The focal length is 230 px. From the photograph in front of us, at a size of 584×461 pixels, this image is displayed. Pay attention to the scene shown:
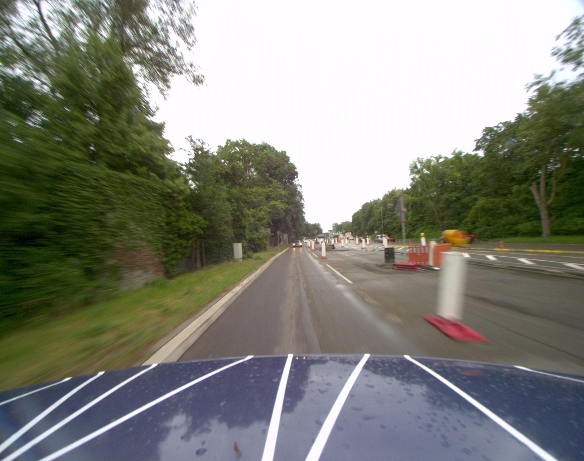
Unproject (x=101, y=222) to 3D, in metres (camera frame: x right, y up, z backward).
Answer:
(-6.08, 0.25, -7.21)

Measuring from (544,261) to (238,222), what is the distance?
18.4 meters

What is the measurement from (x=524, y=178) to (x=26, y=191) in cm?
3873

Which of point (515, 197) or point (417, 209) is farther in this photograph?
point (417, 209)

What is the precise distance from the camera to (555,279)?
7613 millimetres

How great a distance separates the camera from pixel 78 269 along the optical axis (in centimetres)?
657

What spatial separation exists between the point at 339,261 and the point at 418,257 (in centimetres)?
563

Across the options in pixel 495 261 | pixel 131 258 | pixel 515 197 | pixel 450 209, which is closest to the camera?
pixel 131 258

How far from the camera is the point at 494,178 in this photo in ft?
101

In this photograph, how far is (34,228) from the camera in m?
5.83

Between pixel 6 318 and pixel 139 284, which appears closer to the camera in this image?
pixel 6 318

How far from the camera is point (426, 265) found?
33.9ft

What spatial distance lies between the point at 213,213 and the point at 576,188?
3216cm

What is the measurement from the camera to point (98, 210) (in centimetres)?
710

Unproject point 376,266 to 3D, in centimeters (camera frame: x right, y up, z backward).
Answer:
(476, -205, -1273)

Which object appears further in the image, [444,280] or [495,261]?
[495,261]

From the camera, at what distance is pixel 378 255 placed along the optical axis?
18.9m

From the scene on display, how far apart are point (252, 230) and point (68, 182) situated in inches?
859

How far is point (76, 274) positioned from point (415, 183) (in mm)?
50995

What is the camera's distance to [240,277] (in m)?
8.91

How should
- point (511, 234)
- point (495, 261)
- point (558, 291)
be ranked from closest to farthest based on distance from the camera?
point (558, 291) → point (495, 261) → point (511, 234)

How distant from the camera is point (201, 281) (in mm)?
8129

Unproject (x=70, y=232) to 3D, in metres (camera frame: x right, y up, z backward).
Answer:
(-6.55, -0.07, -6.66)
